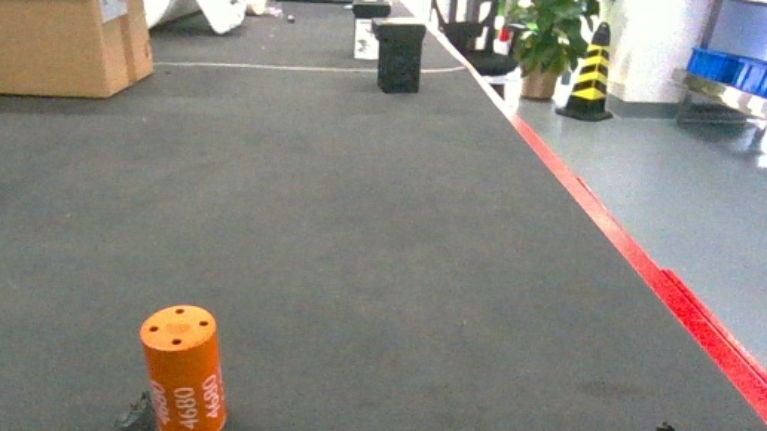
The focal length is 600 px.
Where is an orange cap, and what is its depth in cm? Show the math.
Position in the image: (182, 375)
Opposite edges: (149, 382), (220, 369)
Apparent size = √((220 - 149)² + (382 - 369)²) = 72 px
Actual size ≈ 4.2 cm
Distance from the camera = focal length · actual size / apparent size = 600 · 4.2 / 72 = 35.0 cm
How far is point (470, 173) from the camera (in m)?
0.848
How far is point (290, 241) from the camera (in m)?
0.645
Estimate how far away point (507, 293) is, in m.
0.559
